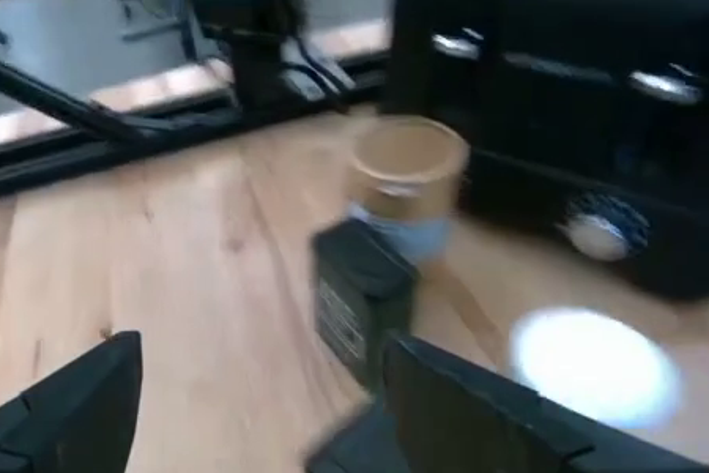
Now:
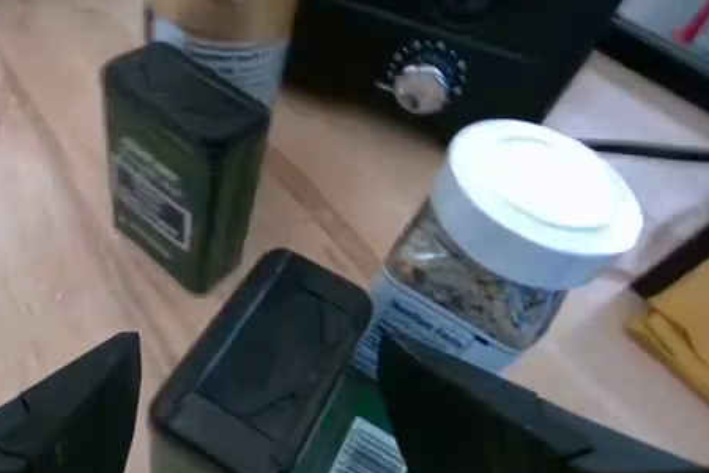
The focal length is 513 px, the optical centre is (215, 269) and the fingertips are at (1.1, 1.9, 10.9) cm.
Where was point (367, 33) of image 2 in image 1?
[534, 189]
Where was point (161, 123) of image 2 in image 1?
[343, 279]
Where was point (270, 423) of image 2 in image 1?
out of view
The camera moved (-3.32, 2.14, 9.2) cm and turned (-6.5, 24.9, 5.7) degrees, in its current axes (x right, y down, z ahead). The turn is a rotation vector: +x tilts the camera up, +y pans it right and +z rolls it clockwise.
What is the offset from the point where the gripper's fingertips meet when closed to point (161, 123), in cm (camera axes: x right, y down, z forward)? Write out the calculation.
Match in image 1: (343, 279)
Lens distortion: small
Corrected for the turn = (343, 279) rotated by (6.5, -24.9, -5.7) degrees = (114, 219)
Disparity in y = 219 - 123 = 96 px
Pixels from centre = 219 - 269 = -50 px
Depth = (focal length * move down - pixels from centre * move ahead) / disparity = (513 * 2.14 - (-50) * 9.2) / 96 = (1097.82 - (-460)) / 96 = 1557.82 / 96 = 16.2 cm
Right of the camera = (x - centre x) * depth / focal length = (161 - 215) * 16.2 / 513 = -1.7 cm
Down from the camera = (y - centre y) * depth / focal length = (123 - 269) * 16.2 / 513 = -4.6 cm
From the fingertips = (right, down, depth) - fingertips = (-1.7, -4.6, 16.2) - (1.1, 1.9, 10.9) = (-2.8, -6.5, 5.3) cm
Between the fingers? no
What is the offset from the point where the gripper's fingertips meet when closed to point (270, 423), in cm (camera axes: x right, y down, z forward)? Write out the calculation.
Match in image 1: out of view, so can't triangulate
Depth by eye ≈ 10.3 cm
Right of the camera = (x - centre x) * depth / focal length = (270 - 215) * 10.3 / 513 = 1.1 cm
Down from the camera = (y - centre y) * depth / focal length = (423 - 269) * 10.3 / 513 = 3.1 cm
From the fingertips = (right, down, depth) - fingertips = (1.1, 3.1, 10.3) - (1.1, 1.9, 10.9) = (0.0, 1.2, -0.6) cm
Between the fingers? yes
